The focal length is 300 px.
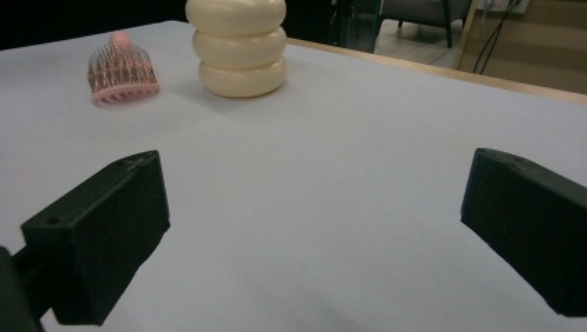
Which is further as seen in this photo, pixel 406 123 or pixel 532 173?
pixel 406 123

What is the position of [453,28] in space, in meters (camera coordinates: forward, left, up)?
(3.306, -1.773, 1.521)

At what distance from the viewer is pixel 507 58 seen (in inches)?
48.89

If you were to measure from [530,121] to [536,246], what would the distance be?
0.275 meters

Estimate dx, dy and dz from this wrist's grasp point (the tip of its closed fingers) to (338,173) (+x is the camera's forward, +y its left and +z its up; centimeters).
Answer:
(11.1, -2.5, 0.1)

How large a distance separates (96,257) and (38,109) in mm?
351

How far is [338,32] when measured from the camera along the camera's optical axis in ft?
5.320

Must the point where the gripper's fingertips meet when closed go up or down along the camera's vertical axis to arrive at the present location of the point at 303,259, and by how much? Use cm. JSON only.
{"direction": "down", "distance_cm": 4.4}

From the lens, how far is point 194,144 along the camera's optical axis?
258 mm

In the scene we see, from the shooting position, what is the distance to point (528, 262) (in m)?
0.073

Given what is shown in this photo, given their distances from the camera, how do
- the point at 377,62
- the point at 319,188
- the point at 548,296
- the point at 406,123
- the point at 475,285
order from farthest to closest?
1. the point at 377,62
2. the point at 406,123
3. the point at 319,188
4. the point at 475,285
5. the point at 548,296

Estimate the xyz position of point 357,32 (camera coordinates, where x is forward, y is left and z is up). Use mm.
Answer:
(1911, -412, 849)

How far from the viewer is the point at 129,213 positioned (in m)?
0.071

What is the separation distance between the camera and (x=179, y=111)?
0.310m

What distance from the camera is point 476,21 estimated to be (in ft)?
4.152

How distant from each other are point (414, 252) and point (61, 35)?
1.332 meters

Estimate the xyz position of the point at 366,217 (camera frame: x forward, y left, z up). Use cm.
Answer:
(18.6, -4.5, -3.2)

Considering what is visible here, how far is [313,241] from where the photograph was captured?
0.172 metres

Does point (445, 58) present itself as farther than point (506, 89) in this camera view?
Yes

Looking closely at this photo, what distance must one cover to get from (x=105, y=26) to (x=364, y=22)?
149.7 cm

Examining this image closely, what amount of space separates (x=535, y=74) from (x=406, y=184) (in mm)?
1391

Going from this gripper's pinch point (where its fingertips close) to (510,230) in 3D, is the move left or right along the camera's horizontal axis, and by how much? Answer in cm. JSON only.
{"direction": "right", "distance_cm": 4.7}

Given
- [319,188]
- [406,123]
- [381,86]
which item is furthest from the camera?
[381,86]

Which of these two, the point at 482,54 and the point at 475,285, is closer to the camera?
the point at 475,285

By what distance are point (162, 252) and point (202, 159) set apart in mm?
90

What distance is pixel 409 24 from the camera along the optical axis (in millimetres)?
3849

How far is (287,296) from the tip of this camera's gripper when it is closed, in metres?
0.067
